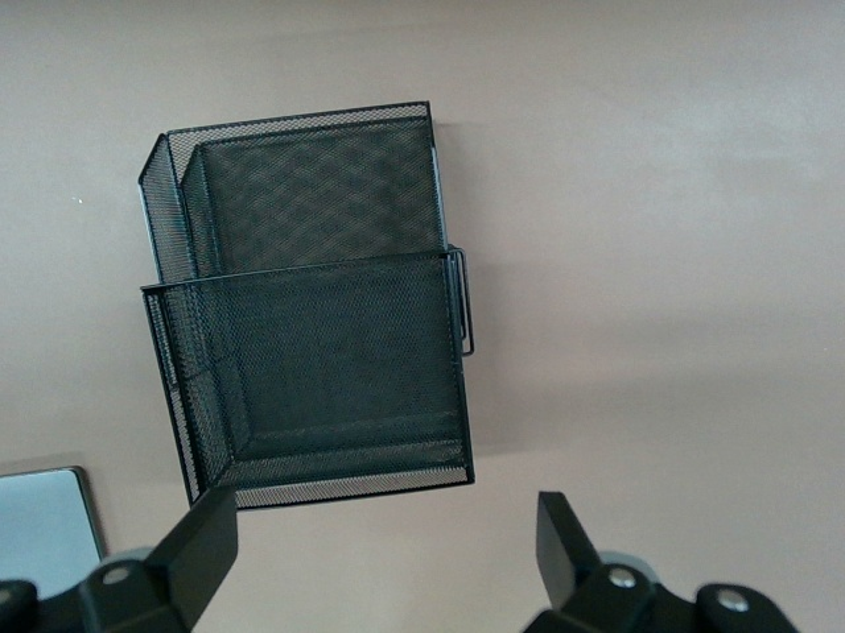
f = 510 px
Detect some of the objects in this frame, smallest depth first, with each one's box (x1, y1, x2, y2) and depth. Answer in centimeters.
1. black mesh drawer organizer: [139, 103, 474, 508], 43.7 cm
2. smartphone: [0, 467, 104, 599], 59.6 cm

